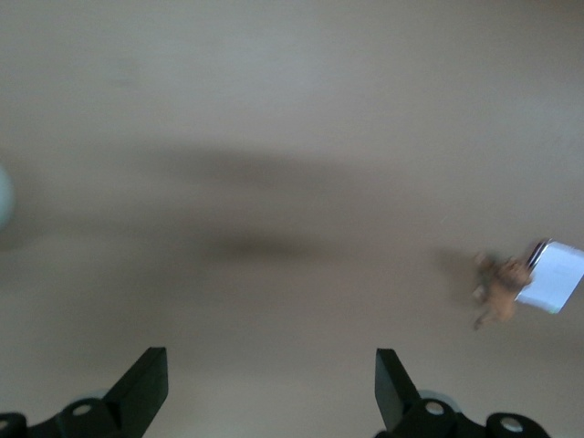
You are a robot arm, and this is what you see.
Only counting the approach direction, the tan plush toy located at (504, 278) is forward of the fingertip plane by 25.2 centimeters.
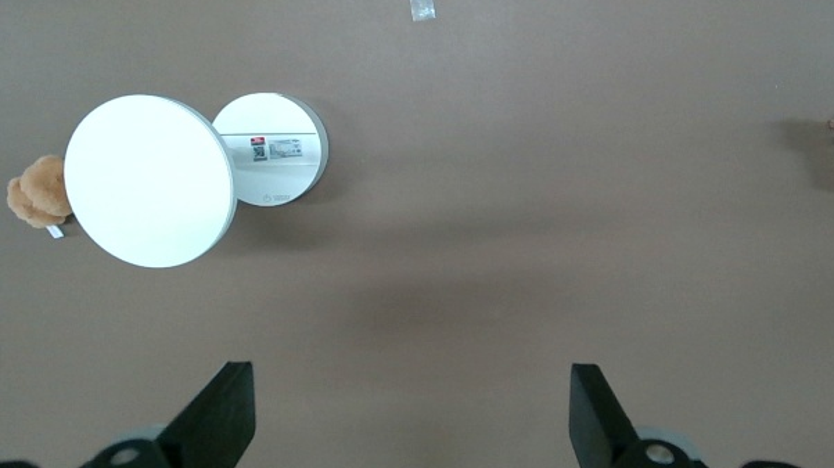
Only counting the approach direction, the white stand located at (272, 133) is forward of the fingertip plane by 39.9 centimeters.
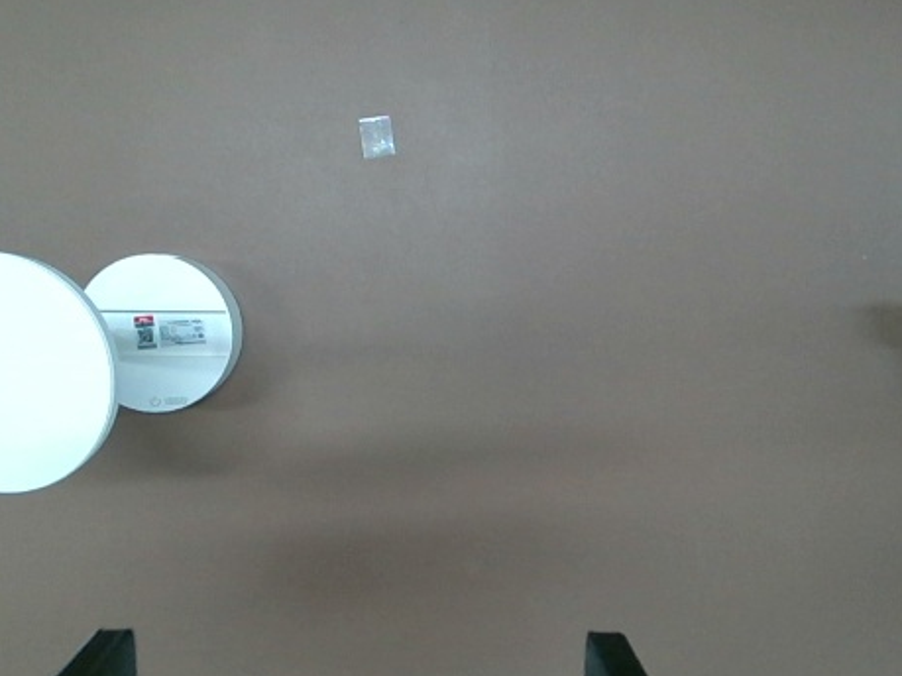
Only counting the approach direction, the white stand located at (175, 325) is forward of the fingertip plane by 40.8 centimeters.
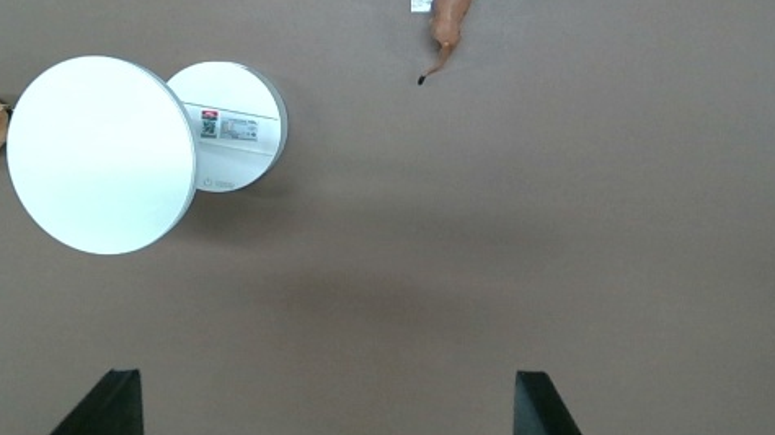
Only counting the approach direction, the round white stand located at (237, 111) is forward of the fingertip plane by 41.1 centimeters.
